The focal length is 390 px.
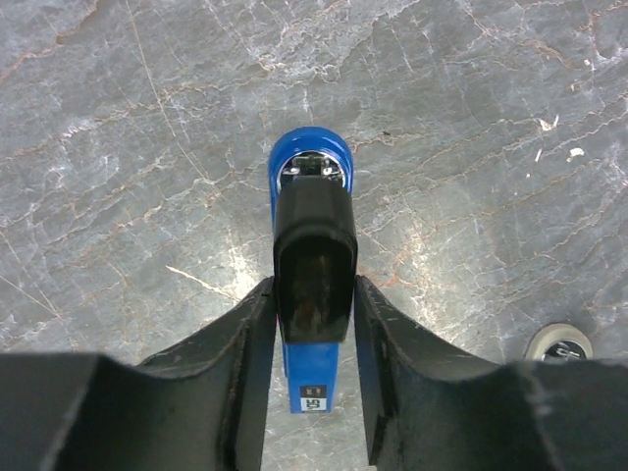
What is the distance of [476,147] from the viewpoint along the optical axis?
0.746 feet

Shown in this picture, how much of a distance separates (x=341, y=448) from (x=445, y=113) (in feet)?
0.725

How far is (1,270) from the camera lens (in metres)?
0.232

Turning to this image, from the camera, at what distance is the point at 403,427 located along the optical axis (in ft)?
0.213

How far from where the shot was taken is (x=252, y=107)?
8.75 inches

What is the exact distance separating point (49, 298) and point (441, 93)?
26.7 centimetres

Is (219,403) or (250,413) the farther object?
(250,413)

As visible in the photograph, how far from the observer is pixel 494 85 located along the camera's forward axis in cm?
22.3

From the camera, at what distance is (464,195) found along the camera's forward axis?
9.09 inches

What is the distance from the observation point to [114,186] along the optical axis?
0.743ft

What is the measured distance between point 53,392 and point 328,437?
248 millimetres

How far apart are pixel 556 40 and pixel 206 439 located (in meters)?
0.266

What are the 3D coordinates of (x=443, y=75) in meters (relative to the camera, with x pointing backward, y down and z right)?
(-0.222, -0.094, 0.071)

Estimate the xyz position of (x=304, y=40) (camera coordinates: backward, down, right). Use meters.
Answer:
(-0.218, -0.112, -0.009)

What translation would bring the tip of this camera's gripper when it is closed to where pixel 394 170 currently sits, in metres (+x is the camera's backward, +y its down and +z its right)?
(-0.079, -0.059, 0.046)

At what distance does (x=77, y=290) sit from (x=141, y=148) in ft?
0.317

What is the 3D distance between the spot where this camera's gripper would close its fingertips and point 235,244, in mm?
97

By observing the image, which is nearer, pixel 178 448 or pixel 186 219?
pixel 178 448

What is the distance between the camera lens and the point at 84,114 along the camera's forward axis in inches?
8.70

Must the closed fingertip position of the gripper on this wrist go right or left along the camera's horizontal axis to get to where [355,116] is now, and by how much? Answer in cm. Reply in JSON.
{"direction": "right", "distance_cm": 2.3}

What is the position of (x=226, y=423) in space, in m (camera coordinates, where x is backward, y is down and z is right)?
(-0.069, 0.034, -0.017)

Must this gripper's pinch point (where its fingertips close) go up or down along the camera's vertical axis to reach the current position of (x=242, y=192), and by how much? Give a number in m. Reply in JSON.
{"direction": "up", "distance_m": 0.046}

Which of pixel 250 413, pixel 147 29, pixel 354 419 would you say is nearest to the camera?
pixel 250 413

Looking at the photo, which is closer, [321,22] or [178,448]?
[178,448]

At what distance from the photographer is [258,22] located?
8.52 inches

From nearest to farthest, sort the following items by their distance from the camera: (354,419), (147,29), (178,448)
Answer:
(178,448)
(147,29)
(354,419)

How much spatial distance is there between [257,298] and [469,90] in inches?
7.13
